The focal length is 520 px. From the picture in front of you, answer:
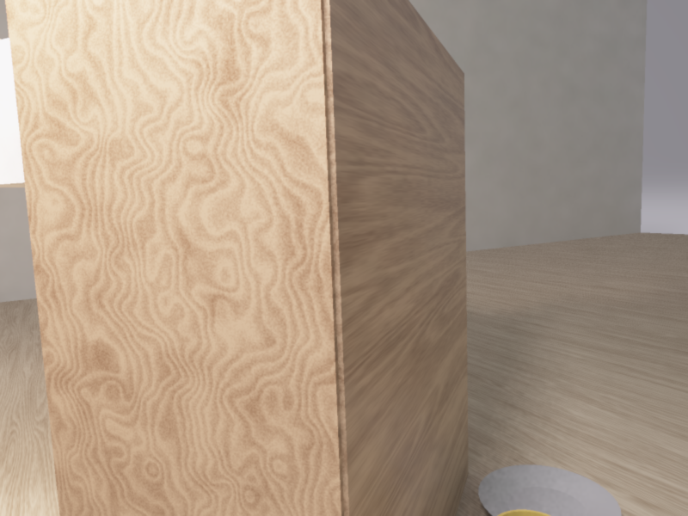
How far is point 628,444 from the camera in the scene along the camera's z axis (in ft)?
2.803

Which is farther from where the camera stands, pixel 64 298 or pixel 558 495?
pixel 558 495

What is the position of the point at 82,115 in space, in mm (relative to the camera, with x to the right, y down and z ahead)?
(-179, -98, 357)

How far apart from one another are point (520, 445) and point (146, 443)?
67.9 centimetres

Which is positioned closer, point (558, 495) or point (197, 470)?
point (197, 470)

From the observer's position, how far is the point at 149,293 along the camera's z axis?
0.354m

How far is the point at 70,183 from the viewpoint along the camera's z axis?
369 millimetres

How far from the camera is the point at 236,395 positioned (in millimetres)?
337

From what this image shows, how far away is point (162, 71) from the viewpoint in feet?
1.078

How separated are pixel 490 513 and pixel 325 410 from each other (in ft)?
1.495

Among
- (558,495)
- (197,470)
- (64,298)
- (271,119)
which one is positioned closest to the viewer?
(271,119)

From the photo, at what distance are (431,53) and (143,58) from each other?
0.300m

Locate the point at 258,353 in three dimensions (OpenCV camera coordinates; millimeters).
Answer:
(-54, 60, 327)

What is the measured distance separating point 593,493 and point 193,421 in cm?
59.4

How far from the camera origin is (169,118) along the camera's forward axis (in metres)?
0.331

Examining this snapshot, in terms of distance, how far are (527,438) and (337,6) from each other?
2.653ft

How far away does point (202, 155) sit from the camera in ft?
1.066

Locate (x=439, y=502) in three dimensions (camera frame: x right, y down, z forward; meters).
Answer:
(0.107, 0.274, 0.583)

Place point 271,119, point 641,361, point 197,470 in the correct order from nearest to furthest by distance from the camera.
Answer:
point 271,119, point 197,470, point 641,361

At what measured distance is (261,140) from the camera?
308 mm

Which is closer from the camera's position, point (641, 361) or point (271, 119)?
point (271, 119)

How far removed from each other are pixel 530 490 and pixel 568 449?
0.526ft

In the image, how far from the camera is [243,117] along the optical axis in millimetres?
311
